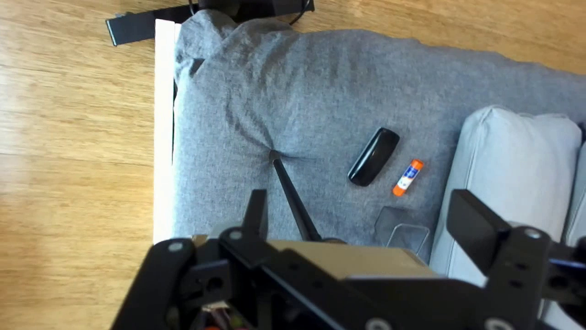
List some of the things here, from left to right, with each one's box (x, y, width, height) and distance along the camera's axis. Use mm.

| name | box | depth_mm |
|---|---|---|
| clear plastic container | [375, 207, 55, 49] | 879 |
| orange glue stick | [392, 159, 32, 38] | 863 |
| light blue cushion | [430, 106, 151, 180] | 758 |

